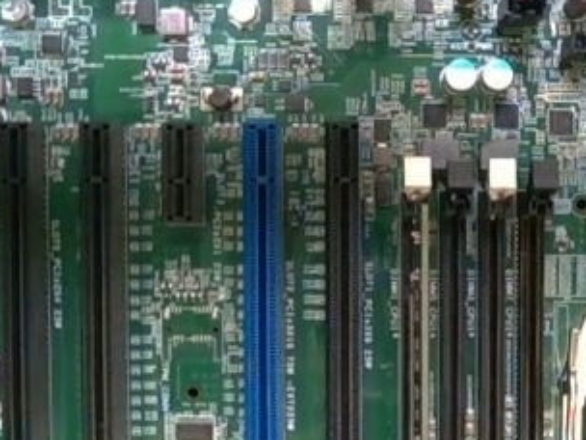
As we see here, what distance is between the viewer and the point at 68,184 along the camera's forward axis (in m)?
0.21

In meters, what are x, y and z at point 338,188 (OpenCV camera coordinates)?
(0.012, -0.008, 0.197)

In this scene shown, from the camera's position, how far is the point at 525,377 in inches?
7.62

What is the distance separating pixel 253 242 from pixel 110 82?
0.06 m

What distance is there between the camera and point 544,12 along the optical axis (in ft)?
0.60

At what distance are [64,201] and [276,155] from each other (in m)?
0.06

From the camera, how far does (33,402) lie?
0.660ft

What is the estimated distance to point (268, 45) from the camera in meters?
0.20

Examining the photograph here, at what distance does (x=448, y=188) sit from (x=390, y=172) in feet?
0.07

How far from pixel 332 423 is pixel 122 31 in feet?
0.38

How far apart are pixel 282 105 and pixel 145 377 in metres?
0.08

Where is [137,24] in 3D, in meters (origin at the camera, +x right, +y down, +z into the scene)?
(-0.040, -0.051, 0.204)

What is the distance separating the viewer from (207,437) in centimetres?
20.2

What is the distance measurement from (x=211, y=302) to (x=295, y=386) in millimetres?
32

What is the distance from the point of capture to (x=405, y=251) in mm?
197

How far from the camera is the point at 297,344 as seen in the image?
0.20m

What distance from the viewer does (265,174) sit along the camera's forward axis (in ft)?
0.64

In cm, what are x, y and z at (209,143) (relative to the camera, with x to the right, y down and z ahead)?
(-2.1, -2.0, 20.3)
